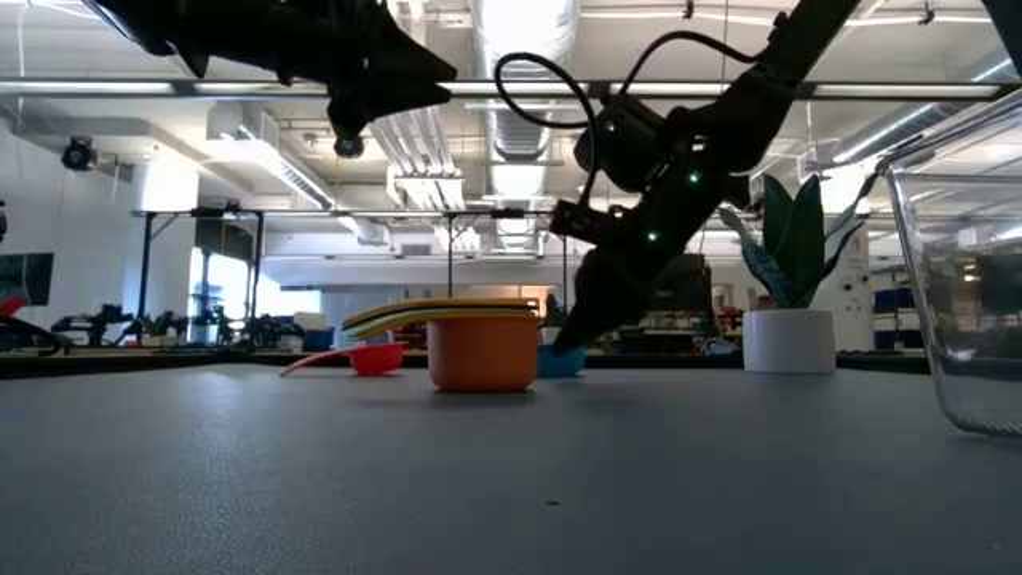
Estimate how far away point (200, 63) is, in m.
0.428
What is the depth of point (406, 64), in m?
0.430
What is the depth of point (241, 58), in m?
0.428
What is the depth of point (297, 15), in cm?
41.7
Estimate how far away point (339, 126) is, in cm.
51.4
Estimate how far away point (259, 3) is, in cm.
41.1
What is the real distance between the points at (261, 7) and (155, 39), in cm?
9.7
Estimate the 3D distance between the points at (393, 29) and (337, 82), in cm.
6.6
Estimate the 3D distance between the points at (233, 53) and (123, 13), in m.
0.075
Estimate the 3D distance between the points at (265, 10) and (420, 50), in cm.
12.2
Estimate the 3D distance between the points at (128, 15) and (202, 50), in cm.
5.0
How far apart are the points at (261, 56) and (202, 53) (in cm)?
5.0
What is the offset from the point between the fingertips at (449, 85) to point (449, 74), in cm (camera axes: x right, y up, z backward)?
0.2, 0.2, 1.9
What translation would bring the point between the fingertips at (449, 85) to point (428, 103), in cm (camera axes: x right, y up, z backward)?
-2.0, -1.2, -1.1
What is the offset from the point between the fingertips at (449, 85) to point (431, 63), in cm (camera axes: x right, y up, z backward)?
-1.2, 0.9, 2.6
